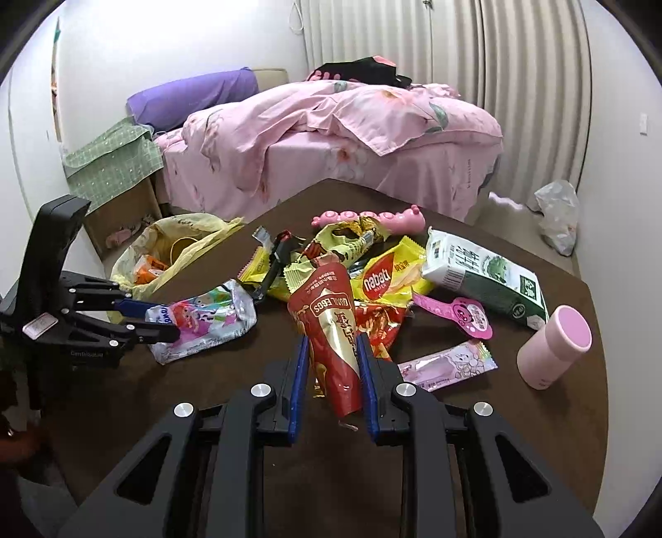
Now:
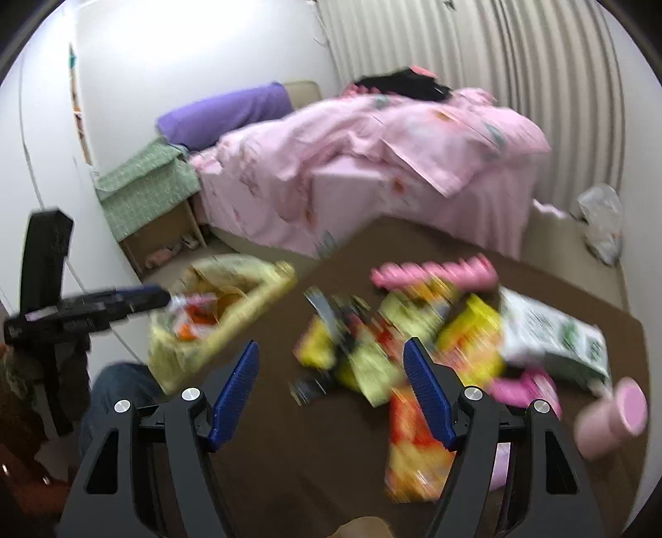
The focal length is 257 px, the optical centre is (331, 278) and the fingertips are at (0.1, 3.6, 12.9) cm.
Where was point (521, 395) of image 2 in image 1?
[448, 310]
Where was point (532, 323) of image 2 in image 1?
[457, 252]
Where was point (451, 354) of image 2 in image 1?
[377, 275]
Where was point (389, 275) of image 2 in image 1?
[325, 216]
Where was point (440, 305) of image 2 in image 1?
[367, 235]
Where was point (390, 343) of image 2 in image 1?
[318, 258]
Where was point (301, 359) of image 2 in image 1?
[242, 278]
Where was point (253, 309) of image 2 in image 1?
[202, 245]
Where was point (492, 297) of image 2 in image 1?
[422, 238]
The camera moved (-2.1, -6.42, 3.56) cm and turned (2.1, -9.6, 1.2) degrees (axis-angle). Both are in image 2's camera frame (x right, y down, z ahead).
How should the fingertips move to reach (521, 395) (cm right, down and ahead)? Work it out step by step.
In image 1: (448, 310)
Lens distortion: too large to triangulate
Depth by eye: about 15.3 cm
Right of the camera: about 15.9 cm
Down from the camera: about 9.7 cm
From the fingertips = (right, down, depth) - fingertips = (15.9, 9.7, 15.3) - (0.1, 3.6, 12.9) = (15.8, 6.1, 2.4) cm
Between the fingers? no
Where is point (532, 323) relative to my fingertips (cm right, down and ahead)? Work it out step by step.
In image 1: (457, 252)
Lens distortion: too large to triangulate
Depth by eye: about 18.1 cm
Right of the camera: about 18.7 cm
Down from the camera: about 4.2 cm
From the fingertips = (right, down, depth) - fingertips = (18.7, 4.2, 18.1) - (0.1, 3.6, 12.9) = (18.6, 0.6, 5.2) cm
Between the fingers? no
